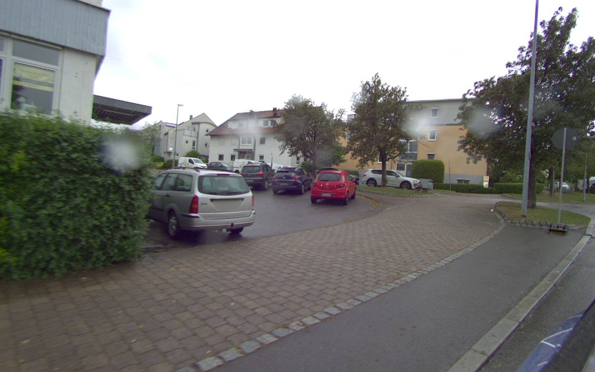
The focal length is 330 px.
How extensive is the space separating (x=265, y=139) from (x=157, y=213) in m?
44.2

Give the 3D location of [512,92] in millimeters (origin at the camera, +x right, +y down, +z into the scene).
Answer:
(8498, -3570, 13084)

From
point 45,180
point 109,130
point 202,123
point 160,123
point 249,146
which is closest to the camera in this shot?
point 45,180

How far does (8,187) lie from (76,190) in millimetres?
718

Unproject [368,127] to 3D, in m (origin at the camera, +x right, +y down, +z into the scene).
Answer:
(4.81, -3.83, 22.30)

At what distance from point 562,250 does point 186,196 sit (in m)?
8.13

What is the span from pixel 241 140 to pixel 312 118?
96.6 ft

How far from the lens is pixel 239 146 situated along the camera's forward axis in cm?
5417

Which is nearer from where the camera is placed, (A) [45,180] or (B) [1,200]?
(B) [1,200]

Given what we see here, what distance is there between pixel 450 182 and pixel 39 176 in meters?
35.1

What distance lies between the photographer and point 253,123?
182 feet

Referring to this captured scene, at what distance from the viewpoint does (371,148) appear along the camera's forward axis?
23.7 m

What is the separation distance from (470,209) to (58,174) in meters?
14.5

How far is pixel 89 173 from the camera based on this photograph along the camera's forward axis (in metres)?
4.62

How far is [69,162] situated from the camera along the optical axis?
4451mm

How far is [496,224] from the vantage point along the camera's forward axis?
34.7 feet

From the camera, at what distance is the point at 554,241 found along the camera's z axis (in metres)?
8.15

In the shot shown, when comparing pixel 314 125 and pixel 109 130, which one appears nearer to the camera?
pixel 109 130

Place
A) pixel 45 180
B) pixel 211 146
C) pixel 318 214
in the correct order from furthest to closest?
1. pixel 211 146
2. pixel 318 214
3. pixel 45 180

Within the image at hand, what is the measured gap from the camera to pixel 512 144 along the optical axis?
46.0 ft

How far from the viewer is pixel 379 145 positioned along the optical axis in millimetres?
24201

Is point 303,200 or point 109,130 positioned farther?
point 303,200

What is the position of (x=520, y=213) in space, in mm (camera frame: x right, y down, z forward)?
(7901, 945, 11827)
